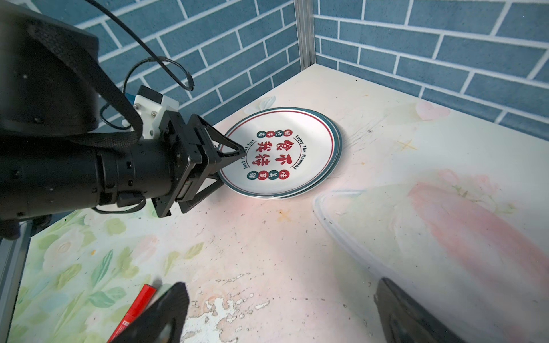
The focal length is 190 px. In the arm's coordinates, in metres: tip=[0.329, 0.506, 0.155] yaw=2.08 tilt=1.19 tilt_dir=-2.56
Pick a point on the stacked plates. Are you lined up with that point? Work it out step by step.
Stacked plates: pixel (285, 154)
Going straight down, the gripper lands at: (303, 326)
Gap right in the picture ≈ -0.008 m
Gap up in the picture ≈ 0.228 m
Picture right, in the arm's axes = (cos(yaw), sin(yaw)) = (cos(2.08), sin(2.08)) = (-0.487, 0.873)
Picture up, in the arm's axes = (-sin(yaw), cos(yaw)) = (-0.873, -0.487)
Move = gap right × picture right + gap up × picture up = -0.008 × (-0.487, 0.873) + 0.228 × (-0.873, -0.487) = (-0.195, -0.118) m
Goal = tip + move = (0.329, 0.506) + (-0.195, -0.118) = (0.134, 0.388) m
Length of the move = √((-0.195)² + (-0.118)²) = 0.228 m
Lined up (within 0.02 m)? 0.228 ≥ 0.02, so no
